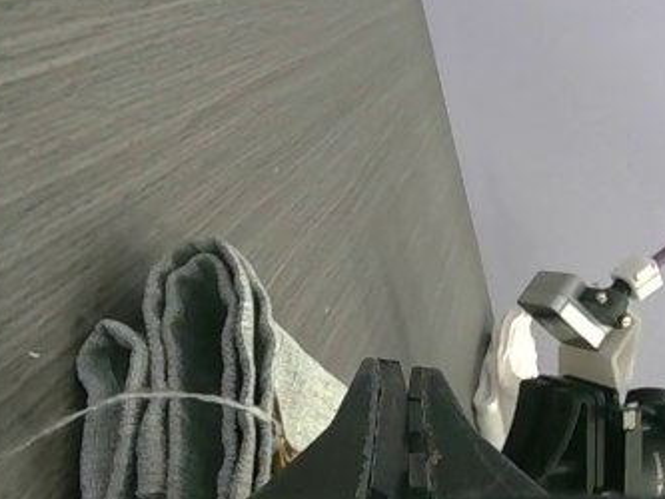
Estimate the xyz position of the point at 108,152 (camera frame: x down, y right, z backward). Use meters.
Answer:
(-0.024, -0.056, -0.208)

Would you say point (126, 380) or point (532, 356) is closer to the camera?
point (126, 380)

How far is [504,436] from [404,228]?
20.9 cm

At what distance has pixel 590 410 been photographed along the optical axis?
0.38 m

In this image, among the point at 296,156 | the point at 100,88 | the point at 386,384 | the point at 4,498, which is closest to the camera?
the point at 386,384

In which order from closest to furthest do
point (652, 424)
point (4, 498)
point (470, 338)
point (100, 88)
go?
point (4, 498) → point (100, 88) → point (652, 424) → point (470, 338)

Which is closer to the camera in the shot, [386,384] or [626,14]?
[386,384]

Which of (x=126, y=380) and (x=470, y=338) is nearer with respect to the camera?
(x=126, y=380)

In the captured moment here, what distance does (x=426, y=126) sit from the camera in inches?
24.15

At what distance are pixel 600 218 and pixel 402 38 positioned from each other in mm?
294

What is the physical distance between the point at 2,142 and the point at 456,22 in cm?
60.6

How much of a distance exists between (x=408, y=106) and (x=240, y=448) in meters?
0.42

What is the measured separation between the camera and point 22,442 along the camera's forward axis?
0.16 m

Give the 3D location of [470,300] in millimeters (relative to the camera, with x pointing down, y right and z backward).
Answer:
(44, 119, -666)

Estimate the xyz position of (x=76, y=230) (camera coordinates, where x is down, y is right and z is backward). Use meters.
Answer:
(-0.004, -0.059, -0.190)

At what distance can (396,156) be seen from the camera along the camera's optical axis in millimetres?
501

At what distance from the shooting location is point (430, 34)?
0.70m

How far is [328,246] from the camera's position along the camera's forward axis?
1.145 feet

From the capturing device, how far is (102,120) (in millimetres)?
208

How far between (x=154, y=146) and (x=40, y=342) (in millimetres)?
76

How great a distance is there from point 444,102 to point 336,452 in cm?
63.8

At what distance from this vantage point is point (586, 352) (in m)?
0.40

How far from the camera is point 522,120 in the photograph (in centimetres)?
73.4
